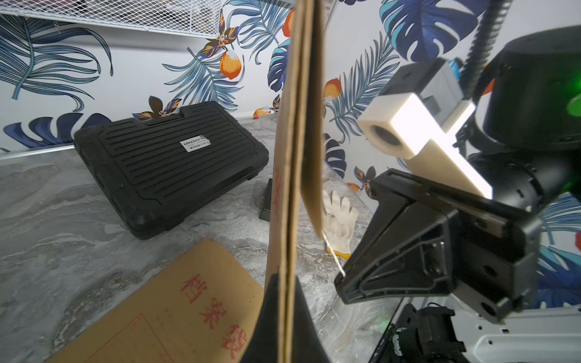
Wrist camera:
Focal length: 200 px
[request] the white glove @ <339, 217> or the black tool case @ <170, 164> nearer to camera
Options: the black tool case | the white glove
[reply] the black tool case
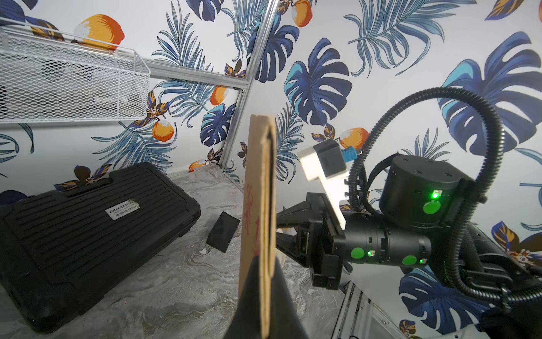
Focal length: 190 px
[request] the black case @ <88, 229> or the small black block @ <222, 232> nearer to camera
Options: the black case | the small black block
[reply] the black case
